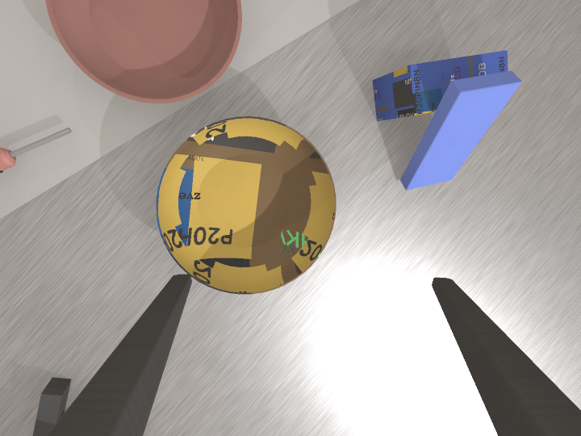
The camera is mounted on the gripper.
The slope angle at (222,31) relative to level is 43°.
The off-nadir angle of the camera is 17°.
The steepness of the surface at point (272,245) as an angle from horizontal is 34°.
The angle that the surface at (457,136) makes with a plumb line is 43°.
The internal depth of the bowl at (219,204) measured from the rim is 33 mm.
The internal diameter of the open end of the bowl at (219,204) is 118 mm.
